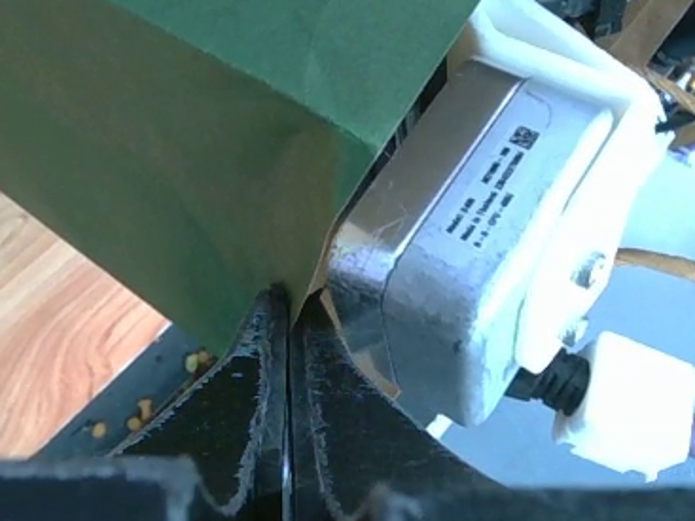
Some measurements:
What distance separates point (x=345, y=118) from the camera in mm? Leave out the unit.

95

Checking: how far is point (x=428, y=95) from my camera right now in mm? Leave out the unit.

124

How much distance separates the camera from point (x=141, y=114) in mm? Leave out the unit.

123

What is the distance between the camera and point (x=343, y=40) in mm? Leave out the unit.

98

